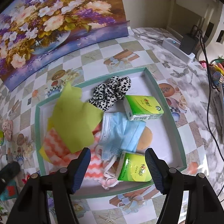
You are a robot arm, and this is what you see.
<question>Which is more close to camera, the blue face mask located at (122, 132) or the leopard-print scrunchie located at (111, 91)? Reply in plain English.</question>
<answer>That would be the blue face mask.</answer>
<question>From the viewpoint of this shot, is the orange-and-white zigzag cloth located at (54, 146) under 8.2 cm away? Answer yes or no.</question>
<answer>no</answer>
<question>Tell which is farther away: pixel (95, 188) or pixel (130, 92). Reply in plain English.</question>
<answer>Pixel (130, 92) is deeper.</answer>
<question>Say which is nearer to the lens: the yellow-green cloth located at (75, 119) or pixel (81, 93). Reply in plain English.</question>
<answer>I'd say the yellow-green cloth located at (75, 119).</answer>
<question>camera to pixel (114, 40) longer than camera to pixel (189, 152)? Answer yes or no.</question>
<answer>yes</answer>
